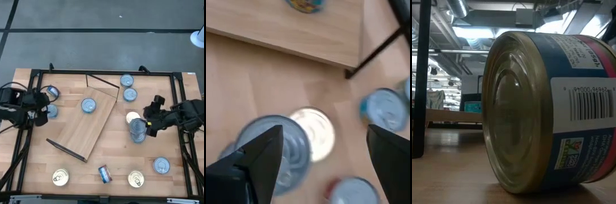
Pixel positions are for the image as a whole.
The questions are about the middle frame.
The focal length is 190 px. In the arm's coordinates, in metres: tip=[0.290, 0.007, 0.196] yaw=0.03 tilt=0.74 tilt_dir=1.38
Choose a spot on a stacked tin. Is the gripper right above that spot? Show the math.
Stacked tin: pixel (295, 148)
Spot straight below the gripper: (298, 150)
Offset right in the picture ≈ -0.003 m
Offset up in the picture ≈ 0.002 m
Picture right, in the arm's axes = (cos(yaw), sin(yaw)) = (cos(0.03), sin(0.03)) = (1.000, 0.030)
Picture up, in the arm's axes = (-sin(yaw), cos(yaw)) = (-0.030, 1.000)
Move = offset right * picture right + offset up * picture up = -0.003 * (1.000, 0.030) + 0.002 * (-0.030, 1.000) = (-0.003, 0.002) m
New position = tip + move = (0.290, 0.007) + (-0.003, 0.002) = (0.287, 0.009) m
Distance to move = sqrt((-0.003)^2 + 0.002^2) = 0.004 m
Lined up (within 0.02 m)? 0.004 < 0.02, so yes
